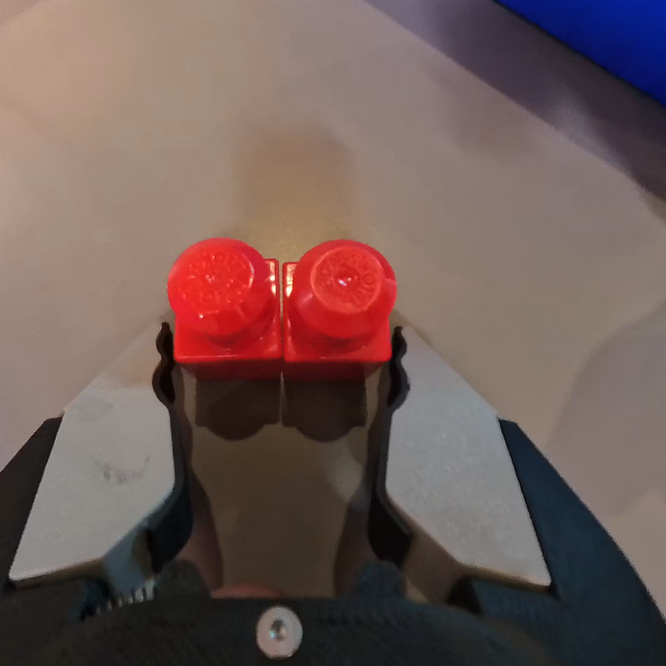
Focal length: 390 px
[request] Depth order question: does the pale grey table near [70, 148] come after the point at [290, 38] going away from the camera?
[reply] No.
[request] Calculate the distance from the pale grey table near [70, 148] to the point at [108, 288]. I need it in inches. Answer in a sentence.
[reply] A string stretched from the pale grey table near [70, 148] to the point at [108, 288] would measure 2.8 in.
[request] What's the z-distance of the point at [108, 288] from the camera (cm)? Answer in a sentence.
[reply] The z-distance from the camera to the point at [108, 288] is 14.8 cm.
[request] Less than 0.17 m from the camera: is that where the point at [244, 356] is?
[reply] Yes.
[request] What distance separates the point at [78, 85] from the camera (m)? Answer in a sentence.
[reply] Looking through the camera, the point at [78, 85] is about 0.174 m away.
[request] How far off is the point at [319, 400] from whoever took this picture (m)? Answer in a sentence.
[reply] In this image, the depth of the point at [319, 400] is roughly 0.146 m.
